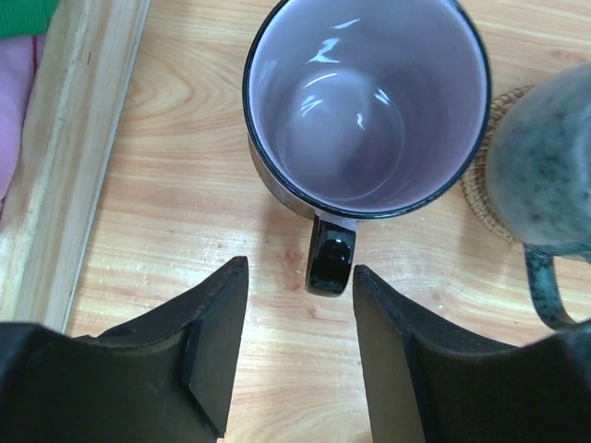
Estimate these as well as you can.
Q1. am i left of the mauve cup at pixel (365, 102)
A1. yes

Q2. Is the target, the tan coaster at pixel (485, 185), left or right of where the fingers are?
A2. right

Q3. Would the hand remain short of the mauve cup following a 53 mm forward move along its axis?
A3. yes

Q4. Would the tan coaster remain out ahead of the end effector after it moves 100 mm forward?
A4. no

